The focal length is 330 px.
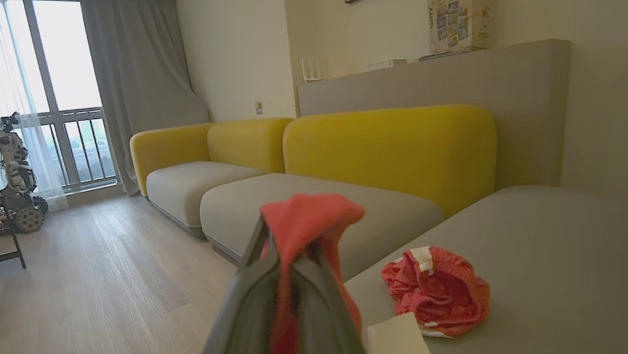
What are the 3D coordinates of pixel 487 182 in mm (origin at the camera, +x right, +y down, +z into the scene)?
(682, 22, 1319)

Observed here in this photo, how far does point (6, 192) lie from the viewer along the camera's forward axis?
243.2 cm

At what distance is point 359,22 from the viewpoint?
88.41 inches

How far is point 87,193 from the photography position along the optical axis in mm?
3253

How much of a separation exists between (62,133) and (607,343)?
13.836 ft

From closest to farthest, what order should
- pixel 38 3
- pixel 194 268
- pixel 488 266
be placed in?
pixel 488 266, pixel 194 268, pixel 38 3

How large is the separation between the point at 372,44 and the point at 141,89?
8.601ft

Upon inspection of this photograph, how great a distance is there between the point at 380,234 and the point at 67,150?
12.064ft

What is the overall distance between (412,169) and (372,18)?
1281mm

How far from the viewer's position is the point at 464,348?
50.2 cm

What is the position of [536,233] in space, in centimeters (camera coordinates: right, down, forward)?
(56.2, 14.4, 84.5)

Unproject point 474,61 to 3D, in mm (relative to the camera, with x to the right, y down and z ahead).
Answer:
(678, -493, 1410)

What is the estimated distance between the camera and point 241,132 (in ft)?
8.167

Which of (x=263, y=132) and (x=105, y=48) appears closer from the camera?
(x=263, y=132)

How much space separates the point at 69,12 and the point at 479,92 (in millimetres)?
3994

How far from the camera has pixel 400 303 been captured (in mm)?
585

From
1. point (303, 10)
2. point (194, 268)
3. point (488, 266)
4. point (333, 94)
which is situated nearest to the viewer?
point (488, 266)

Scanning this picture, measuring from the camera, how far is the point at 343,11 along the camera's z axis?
2332 millimetres

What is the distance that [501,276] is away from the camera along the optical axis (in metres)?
0.674

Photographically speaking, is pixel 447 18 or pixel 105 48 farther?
pixel 105 48

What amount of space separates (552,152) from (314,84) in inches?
56.53

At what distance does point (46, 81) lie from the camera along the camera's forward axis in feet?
10.114

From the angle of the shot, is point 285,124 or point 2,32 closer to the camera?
point 285,124
